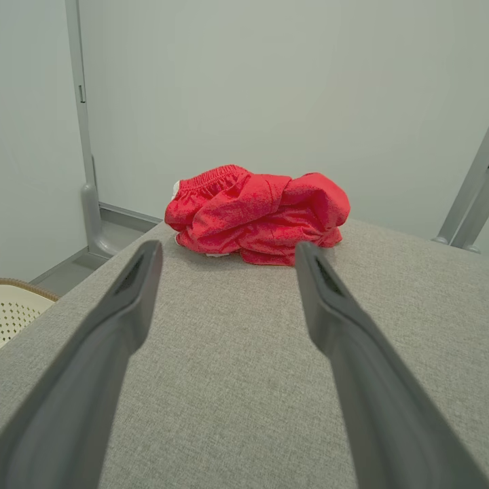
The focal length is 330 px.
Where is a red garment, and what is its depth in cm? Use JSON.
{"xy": [241, 211], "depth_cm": 32.8}
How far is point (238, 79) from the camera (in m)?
0.77
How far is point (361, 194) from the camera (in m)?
0.78
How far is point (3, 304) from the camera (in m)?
0.64
